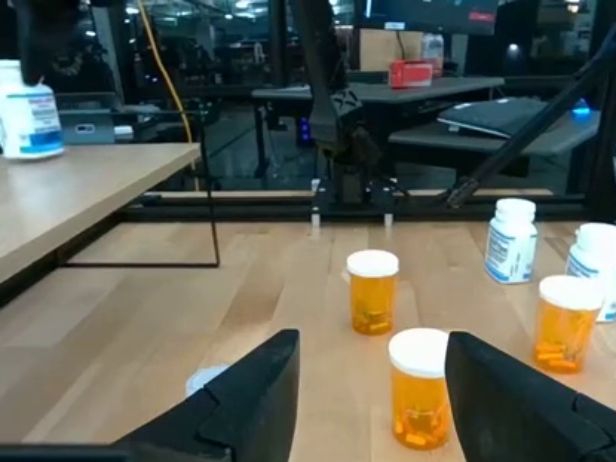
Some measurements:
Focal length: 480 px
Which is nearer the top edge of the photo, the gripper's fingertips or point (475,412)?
the gripper's fingertips
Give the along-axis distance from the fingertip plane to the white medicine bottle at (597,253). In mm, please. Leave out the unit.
311
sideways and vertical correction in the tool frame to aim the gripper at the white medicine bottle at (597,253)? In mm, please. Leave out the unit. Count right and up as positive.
(225, -74)
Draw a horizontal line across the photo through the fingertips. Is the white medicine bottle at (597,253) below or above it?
above
